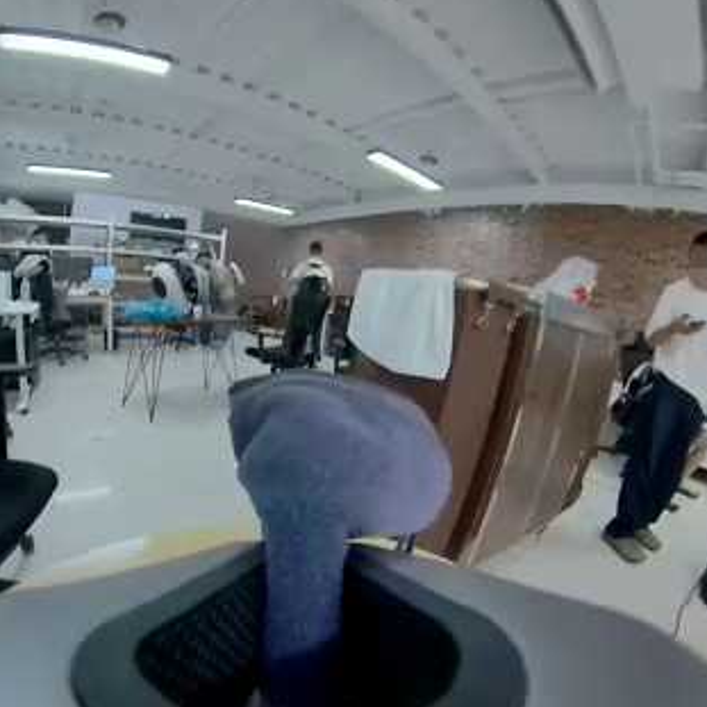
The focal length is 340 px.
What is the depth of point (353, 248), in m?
5.558
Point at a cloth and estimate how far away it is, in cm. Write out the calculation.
Pixel: (401, 323)
Edge pixels: (399, 370), (403, 270)
Size in pixels = √((403 − 399)² + (370 − 270)²) = 100 px
Real size ≈ 23.9 cm
Depth = focal length × real size ÷ size in pixels = 340 × 23.9 ÷ 100 = 81.3 cm
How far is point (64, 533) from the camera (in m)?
1.147
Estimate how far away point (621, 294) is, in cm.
268.8
